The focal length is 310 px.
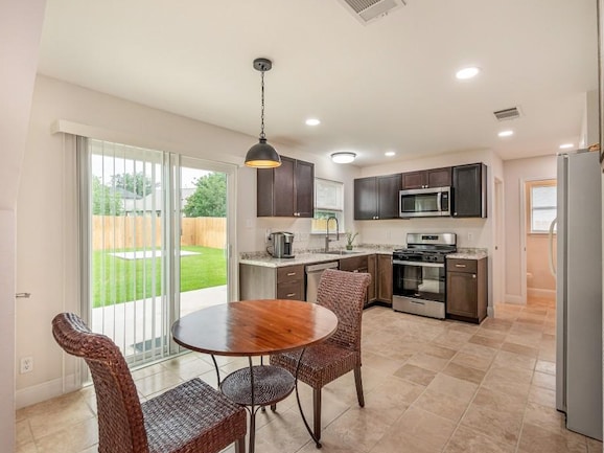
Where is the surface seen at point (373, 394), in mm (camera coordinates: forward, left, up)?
(2455, -568, -1330)

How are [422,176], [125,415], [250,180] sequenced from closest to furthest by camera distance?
[125,415]
[250,180]
[422,176]

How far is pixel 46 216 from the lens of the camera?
251cm

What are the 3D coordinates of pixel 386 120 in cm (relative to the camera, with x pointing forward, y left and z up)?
(347, -95, 118)

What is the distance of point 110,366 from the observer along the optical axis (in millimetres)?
1074

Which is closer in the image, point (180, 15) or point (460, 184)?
point (180, 15)

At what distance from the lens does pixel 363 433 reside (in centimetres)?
199

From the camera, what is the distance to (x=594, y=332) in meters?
1.97

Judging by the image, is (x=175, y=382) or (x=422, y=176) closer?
(x=175, y=382)

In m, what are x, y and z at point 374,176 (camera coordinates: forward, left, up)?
(5.72, -1.35, 0.93)

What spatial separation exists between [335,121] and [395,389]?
2725 mm

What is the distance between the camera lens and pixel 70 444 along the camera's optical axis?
1.95 m

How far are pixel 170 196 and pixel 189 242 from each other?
21.1 inches

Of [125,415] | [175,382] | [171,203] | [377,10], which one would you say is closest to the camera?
[125,415]

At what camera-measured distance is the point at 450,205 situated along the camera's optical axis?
4.63 m

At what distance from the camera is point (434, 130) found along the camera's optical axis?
3770mm

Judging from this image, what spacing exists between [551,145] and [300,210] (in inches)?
147

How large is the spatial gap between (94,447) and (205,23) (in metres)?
2.62

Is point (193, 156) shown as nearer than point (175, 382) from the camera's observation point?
No

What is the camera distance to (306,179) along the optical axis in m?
4.57

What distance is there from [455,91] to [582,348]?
7.07 ft

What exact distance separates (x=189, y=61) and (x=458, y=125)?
2921mm

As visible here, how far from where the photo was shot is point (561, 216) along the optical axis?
2182mm
